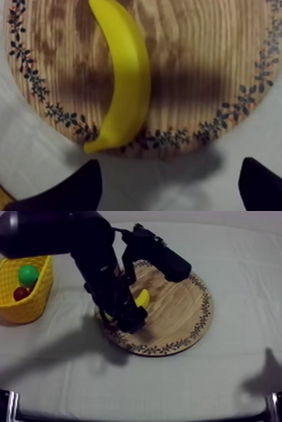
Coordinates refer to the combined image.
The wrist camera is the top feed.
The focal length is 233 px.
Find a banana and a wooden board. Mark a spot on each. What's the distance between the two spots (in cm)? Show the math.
Banana: at (123, 75), depth: about 20.7 cm
Wooden board: at (205, 40), depth: about 21.8 cm
Gap in the image plane: about 8.4 cm
Depth gap = 21.8 - 20.7 = 1.1 cm
Total distance = sqrt(gap in the image plane^2 + depth gap^2) = sqrt(8.4^2 + 1.1^2) = 8.5 cm
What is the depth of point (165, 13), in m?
0.215
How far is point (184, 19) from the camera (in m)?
0.215
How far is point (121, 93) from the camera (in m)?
0.211
